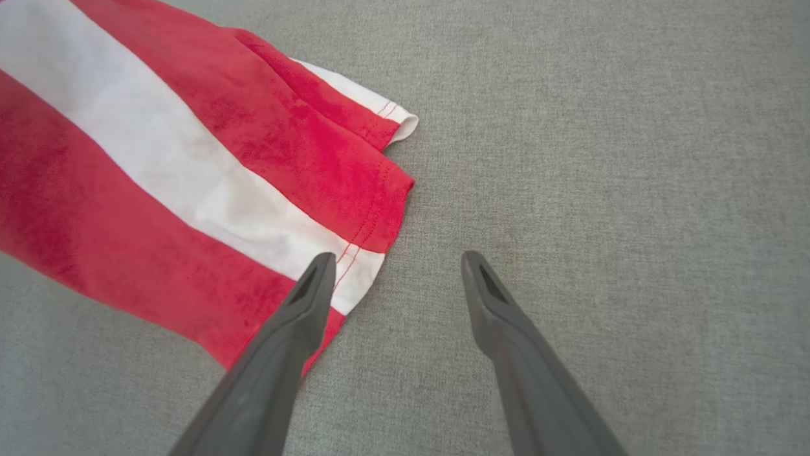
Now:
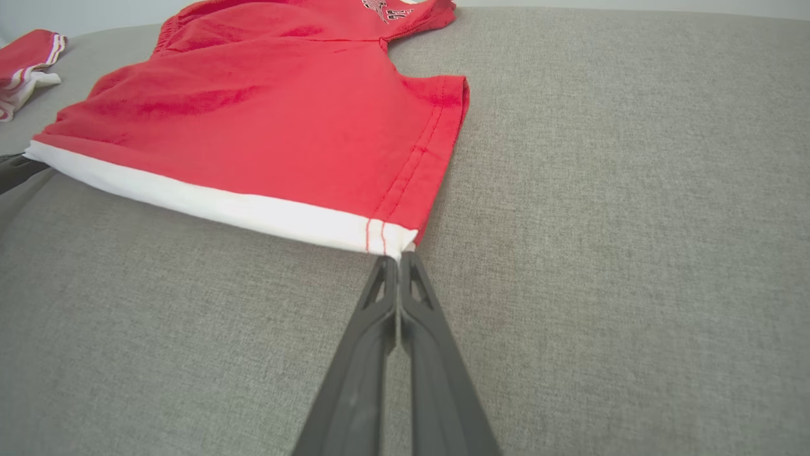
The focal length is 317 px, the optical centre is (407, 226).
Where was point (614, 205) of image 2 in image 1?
[757, 160]
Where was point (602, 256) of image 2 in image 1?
[754, 222]
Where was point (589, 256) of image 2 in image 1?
[740, 223]
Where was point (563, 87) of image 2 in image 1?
[668, 17]
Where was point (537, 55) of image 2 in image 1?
out of view
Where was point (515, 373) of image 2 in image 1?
[679, 361]
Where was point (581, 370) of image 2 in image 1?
[747, 350]
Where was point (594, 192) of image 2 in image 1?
[732, 146]
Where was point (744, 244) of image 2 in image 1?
out of view
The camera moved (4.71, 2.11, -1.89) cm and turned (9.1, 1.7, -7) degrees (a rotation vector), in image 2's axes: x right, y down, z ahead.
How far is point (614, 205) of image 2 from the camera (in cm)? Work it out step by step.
In image 1: (757, 160)
Lens distortion: too large to triangulate
Estimated depth ≈ 15.4 cm
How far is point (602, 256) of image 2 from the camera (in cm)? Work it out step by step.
In image 1: (754, 222)
Lens distortion: too large to triangulate
Estimated depth ≈ 14.2 cm
